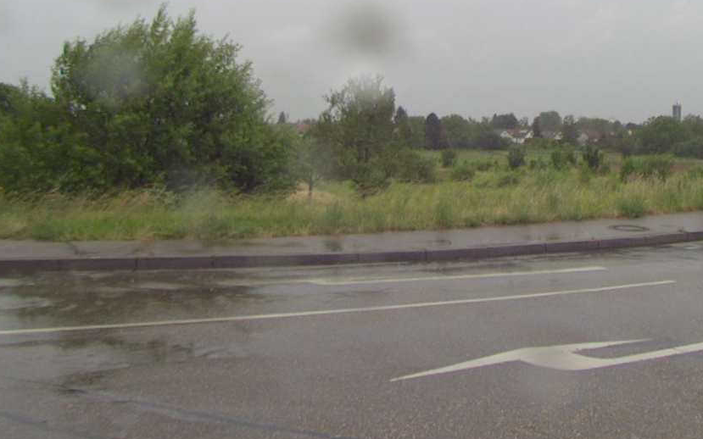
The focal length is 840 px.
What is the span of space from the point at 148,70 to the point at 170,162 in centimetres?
241

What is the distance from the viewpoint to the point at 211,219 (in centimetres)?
1410

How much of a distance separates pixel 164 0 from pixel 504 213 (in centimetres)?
1308

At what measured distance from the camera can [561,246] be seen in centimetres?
1291

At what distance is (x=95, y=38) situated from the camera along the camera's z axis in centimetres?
2291

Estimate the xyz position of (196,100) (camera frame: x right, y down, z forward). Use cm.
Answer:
(-424, -319, 2327)

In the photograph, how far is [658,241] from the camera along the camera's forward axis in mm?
13630

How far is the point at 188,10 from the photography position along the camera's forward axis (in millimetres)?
25719

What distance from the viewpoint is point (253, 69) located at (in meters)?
24.8

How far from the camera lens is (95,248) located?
12.2m

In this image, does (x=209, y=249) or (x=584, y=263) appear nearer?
(x=584, y=263)

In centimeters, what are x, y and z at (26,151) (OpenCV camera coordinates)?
(-905, -186, 2404)

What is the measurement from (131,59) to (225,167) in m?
3.94

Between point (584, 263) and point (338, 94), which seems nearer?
point (584, 263)

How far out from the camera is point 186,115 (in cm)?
2182

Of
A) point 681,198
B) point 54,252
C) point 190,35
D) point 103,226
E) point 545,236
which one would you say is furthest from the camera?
point 190,35

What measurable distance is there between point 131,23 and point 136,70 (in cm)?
135

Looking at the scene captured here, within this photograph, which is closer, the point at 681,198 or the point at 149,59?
the point at 681,198

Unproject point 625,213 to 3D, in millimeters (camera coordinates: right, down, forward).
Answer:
(5307, -101, 16056)

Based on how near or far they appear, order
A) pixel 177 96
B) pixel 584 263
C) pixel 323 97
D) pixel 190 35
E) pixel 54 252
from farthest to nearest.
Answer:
pixel 323 97, pixel 190 35, pixel 177 96, pixel 54 252, pixel 584 263

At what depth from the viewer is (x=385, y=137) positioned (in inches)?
1908

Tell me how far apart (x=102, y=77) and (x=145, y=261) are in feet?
39.4

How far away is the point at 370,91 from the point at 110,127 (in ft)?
93.8
